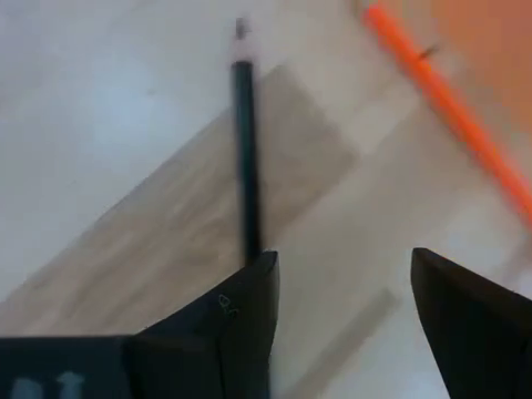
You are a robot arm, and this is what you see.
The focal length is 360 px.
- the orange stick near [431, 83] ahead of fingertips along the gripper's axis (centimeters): 5.2
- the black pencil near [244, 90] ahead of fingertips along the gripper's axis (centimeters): 3.3
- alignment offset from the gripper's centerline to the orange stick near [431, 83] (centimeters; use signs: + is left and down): [-3.7, -5.1]
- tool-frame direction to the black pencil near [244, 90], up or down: up
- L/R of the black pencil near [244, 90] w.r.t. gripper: left
